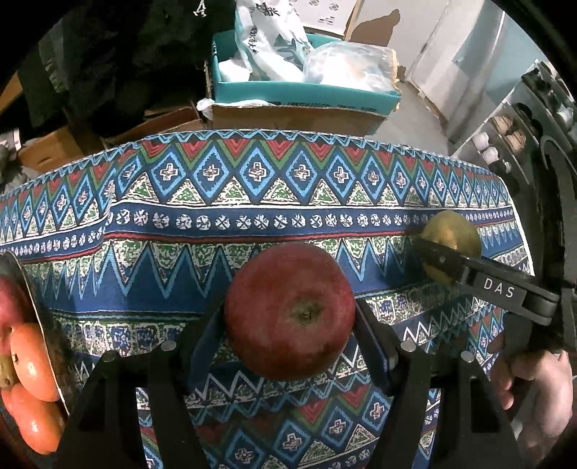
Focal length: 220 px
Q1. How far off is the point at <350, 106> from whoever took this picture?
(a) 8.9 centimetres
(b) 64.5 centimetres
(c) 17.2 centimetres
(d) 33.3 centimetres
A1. (d)

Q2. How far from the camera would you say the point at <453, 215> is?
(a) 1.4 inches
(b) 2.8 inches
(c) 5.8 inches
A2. (c)

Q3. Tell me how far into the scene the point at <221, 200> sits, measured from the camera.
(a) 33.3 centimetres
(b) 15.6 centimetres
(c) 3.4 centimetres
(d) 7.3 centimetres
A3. (b)

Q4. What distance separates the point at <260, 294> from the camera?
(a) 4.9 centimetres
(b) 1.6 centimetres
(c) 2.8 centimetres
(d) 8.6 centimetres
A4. (d)

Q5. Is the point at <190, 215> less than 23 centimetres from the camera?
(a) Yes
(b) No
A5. (a)

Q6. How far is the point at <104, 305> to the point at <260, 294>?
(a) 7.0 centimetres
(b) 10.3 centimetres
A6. (b)

